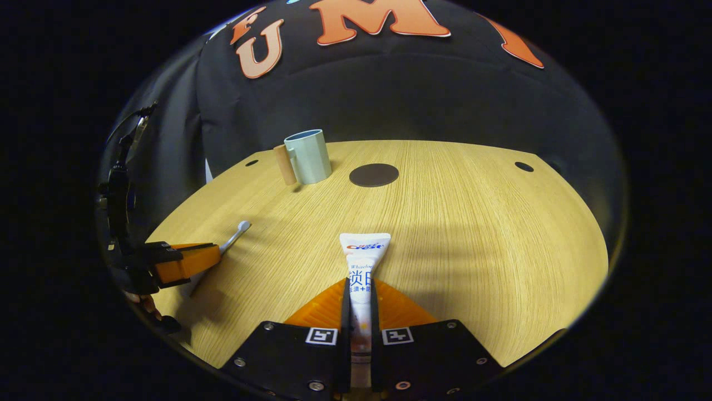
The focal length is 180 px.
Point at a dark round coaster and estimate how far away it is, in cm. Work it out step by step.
Pixel: (374, 175)
Edges: (349, 178), (398, 172)
Size in pixels = sqrt((398 - 349)^2 + (178 - 172)^2) = 49 px
True size: about 9.1 cm
Distance from the camera = focal length * true size / size in pixels = 180 * 9.1 / 49 = 33.4 cm
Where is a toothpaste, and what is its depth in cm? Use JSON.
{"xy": [363, 267], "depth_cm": 14.4}
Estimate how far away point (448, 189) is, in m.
0.251
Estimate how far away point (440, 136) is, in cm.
42.1
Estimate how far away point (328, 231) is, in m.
0.215
